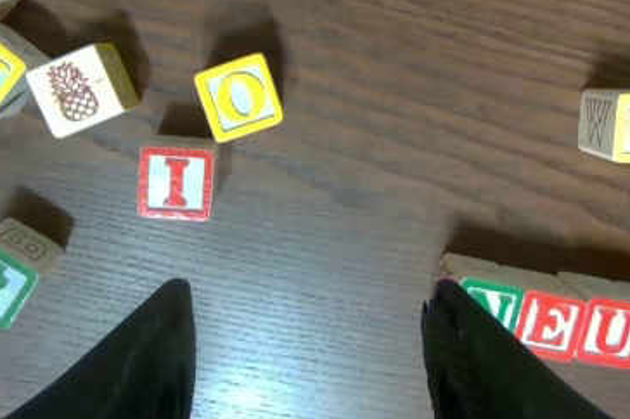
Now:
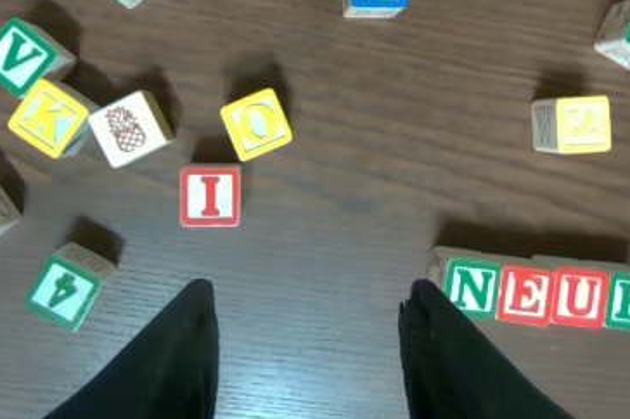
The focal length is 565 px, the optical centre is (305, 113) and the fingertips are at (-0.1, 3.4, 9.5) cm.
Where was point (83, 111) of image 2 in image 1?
[20, 66]
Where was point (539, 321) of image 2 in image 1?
[560, 355]
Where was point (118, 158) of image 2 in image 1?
[62, 128]
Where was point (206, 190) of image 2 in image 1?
[171, 174]
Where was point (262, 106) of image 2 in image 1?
[247, 75]
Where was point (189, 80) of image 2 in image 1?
[161, 32]
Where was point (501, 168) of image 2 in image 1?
[534, 168]
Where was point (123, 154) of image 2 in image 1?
[69, 124]
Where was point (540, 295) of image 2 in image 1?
[566, 326]
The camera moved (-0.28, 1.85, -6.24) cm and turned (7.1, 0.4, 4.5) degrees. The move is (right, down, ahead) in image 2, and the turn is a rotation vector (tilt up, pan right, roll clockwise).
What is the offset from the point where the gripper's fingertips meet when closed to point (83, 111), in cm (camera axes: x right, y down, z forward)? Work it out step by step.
Match in image 1: (20, 66)
Lens distortion: small
With the camera's turn undone = (20, 66) rotated by (-7.1, -0.4, -4.5) degrees = (15, 159)
Parallax in x = 15 - 83 = -68 px
Pixels from centre = 15 - 305 = -290 px
Depth = (focal length * move right - pixels from centre * move ahead) / parallax = (565 * (-0.28) - (-290) * (-6.24)) / (-68) = (-158.2 - 1809.6) / (-68) = -1967.8 / (-68) = 28.9 cm
Right of the camera = (x - centre x) * depth / focal length = (83 - 305) * 28.9 / 565 = -11.4 cm
Down from the camera = (y - centre y) * depth / focal length = (111 - 113) * 28.9 / 565 = -0.1 cm
Offset = (right, down, depth) - fingertips = (-11.4, -0.1, 28.9) - (-0.1, 3.4, 9.5) = (-11.3, -3.5, 19.4) cm
Between the fingers? no
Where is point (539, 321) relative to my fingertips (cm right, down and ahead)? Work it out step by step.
Match in image 1: (560, 355)
Lens distortion: small
With the camera's turn undone = (560, 355) rotated by (-7.1, -0.4, -4.5) degrees = (593, 419)
Parallax in y = 419 - 321 = 98 px
Pixels from centre = 419 - 113 = 306 px
Depth = (focal length * move down - pixels from centre * move ahead) / parallax = (565 * 1.85 - 306 * (-6.24)) / 98 = (1045.25 - (-1909.44)) / 98 = 2954.69 / 98 = 30.1 cm
Right of the camera = (x - centre x) * depth / focal length = (539 - 305) * 30.1 / 565 = 12.5 cm
Down from the camera = (y - centre y) * depth / focal length = (321 - 113) * 30.1 / 565 = 11.1 cm
Offset = (right, down, depth) - fingertips = (12.5, 11.1, 30.1) - (-0.1, 3.4, 9.5) = (12.6, 7.7, 20.6) cm
Between the fingers? no
